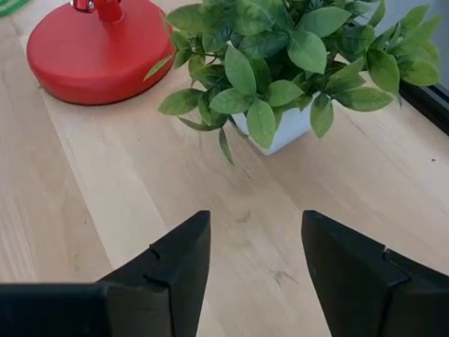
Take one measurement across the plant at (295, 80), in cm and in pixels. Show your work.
Real span ≈ 13.8 cm
Endpoints: (193, 80), (438, 80)
Span in the image = 438 − 193 = 245 px
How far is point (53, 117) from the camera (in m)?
0.280
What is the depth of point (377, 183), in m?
0.245
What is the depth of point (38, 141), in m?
0.266
